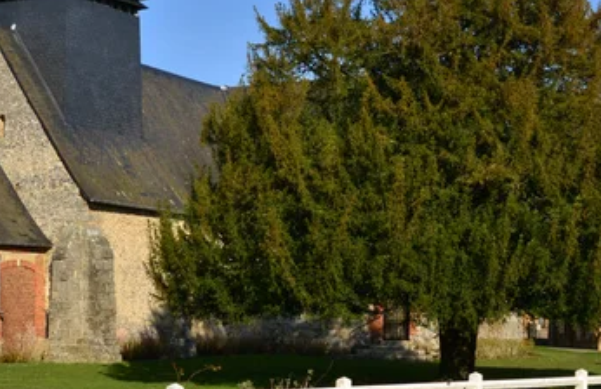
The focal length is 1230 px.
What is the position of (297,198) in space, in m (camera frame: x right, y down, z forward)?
(-0.05, 0.08, 23.00)

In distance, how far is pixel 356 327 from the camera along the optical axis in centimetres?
3937

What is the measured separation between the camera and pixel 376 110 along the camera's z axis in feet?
75.4

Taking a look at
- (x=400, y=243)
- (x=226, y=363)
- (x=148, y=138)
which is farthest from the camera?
(x=148, y=138)

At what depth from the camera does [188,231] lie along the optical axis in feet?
87.6

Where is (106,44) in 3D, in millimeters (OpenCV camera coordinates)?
(-6099, -4730, 38727)

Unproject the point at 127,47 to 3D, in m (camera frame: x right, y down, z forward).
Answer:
(-5.58, -4.74, 39.70)

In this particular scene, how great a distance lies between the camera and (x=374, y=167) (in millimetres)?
22195

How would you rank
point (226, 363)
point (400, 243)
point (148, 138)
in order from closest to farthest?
point (400, 243) → point (226, 363) → point (148, 138)

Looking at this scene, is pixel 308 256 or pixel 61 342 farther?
pixel 61 342

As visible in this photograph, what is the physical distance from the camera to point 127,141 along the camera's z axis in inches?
1536

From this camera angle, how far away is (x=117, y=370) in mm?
30120

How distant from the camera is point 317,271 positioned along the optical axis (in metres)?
22.3

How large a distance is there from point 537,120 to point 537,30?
203 cm

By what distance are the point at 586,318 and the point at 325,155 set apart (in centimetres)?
559

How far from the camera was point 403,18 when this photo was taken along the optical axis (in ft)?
75.7

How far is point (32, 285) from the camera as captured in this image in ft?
113

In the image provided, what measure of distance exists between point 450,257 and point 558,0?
18.1 feet

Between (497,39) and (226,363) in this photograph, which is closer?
(497,39)

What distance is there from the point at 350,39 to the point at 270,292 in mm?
5110

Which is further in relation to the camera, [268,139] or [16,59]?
[16,59]

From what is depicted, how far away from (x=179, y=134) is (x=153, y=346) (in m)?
8.44

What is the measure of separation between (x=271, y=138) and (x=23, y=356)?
1298 centimetres
